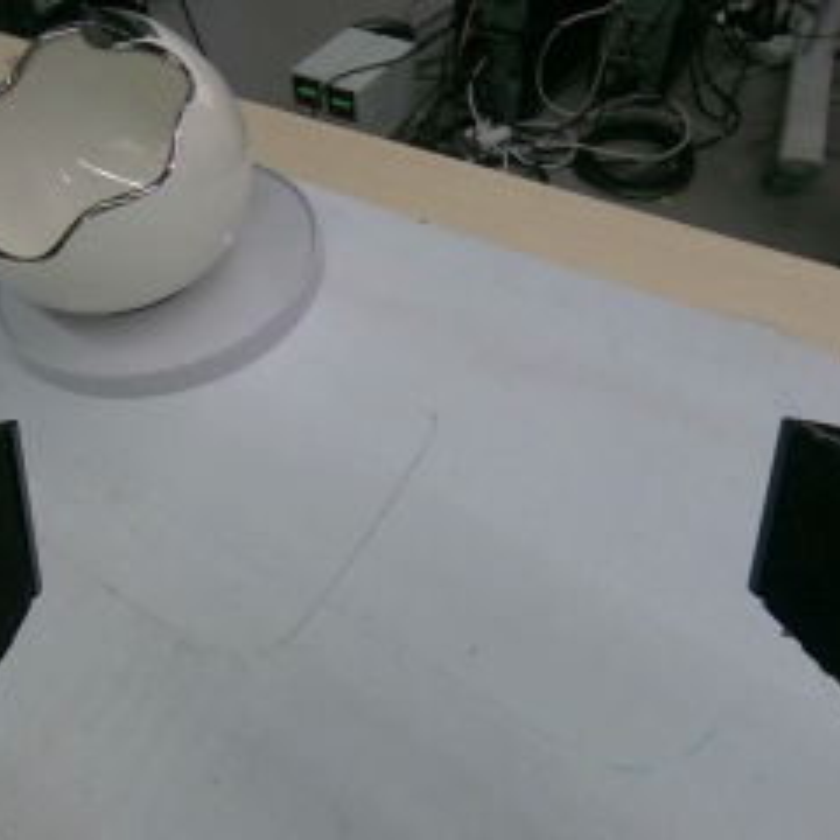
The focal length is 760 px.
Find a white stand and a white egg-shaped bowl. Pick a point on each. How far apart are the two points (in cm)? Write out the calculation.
White stand: at (253, 299), depth ~ 35.5 cm
White egg-shaped bowl: at (96, 166), depth ~ 38.3 cm
Difference in the image plane ~ 10.9 cm
Depth difference = 38.3 - 35.5 = 2.8 cm
Total distance = sqrt(difference in the image plane**2 + depth difference**2) = sqrt(10.9**2 + 2.8**2) = 11.3 cm
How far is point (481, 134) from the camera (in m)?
1.496
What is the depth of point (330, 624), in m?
0.267
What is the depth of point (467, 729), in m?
0.242
